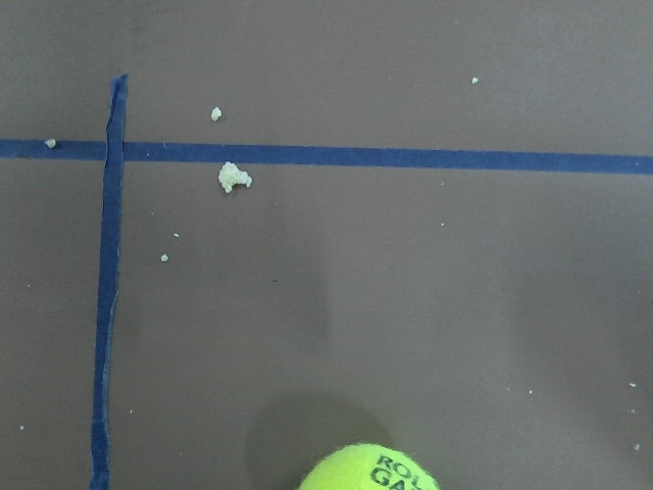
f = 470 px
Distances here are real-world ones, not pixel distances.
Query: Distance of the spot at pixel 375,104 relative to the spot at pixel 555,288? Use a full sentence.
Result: Measured point to point, the spot at pixel 555,288 and the spot at pixel 375,104 are 13.3 centimetres apart.
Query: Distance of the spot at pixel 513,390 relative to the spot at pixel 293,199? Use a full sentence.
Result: Measured point to point, the spot at pixel 293,199 and the spot at pixel 513,390 are 14.9 centimetres apart.
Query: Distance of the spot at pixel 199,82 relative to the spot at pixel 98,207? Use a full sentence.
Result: Measured point to point, the spot at pixel 98,207 and the spot at pixel 199,82 are 8.3 centimetres apart.
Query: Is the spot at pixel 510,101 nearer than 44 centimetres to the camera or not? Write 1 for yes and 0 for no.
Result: 1
